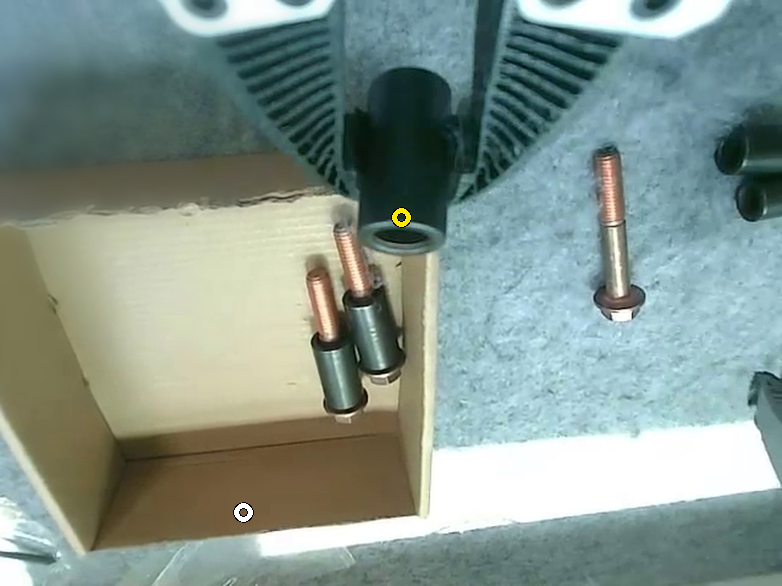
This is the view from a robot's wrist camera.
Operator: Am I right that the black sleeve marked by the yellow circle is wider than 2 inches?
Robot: No.
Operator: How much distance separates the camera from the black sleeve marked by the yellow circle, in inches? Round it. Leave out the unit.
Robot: 4
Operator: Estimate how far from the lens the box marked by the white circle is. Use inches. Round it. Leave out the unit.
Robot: 10
